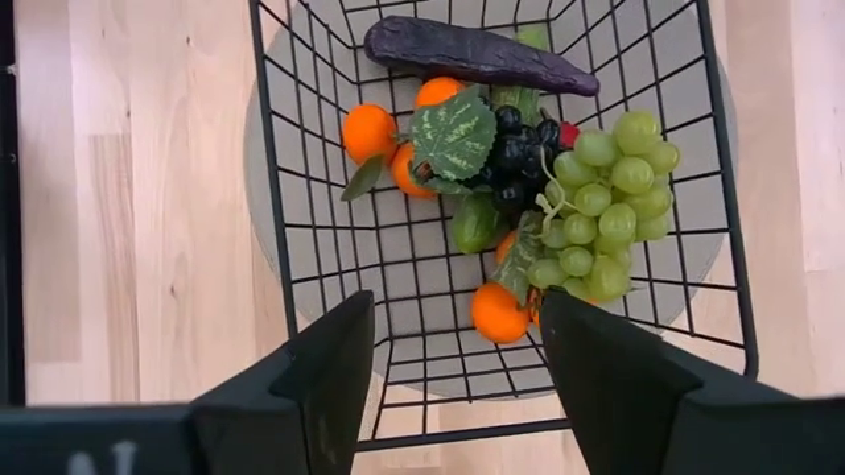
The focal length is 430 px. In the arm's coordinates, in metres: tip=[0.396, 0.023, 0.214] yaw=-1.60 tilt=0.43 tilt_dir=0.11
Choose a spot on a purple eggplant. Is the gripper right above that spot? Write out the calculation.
Purple eggplant: at (475, 56)
Where the gripper would land: (453, 279)
Gap right in the picture: about 0.016 m
Gap up in the picture: about 0.154 m
Picture right, in the arm's axes = (cos(yaw), sin(yaw)) = (cos(-1.60), sin(-1.60)) = (-0.029, -1.000)
Picture up, in the arm's axes = (-sin(yaw), cos(yaw)) = (1.000, -0.029)
Move = gap right * picture right + gap up * picture up = 0.016 * (-0.029, -1.000) + 0.154 * (1.000, -0.029) = (0.154, -0.020) m
Goal = tip + move = (0.396, 0.023) + (0.154, -0.020) = (0.550, 0.003) m
Length of the move = sqrt(0.154^2 + (-0.020)^2) = 0.155 m
Lined up (within 0.02 m)? 0.155 >= 0.02, so no
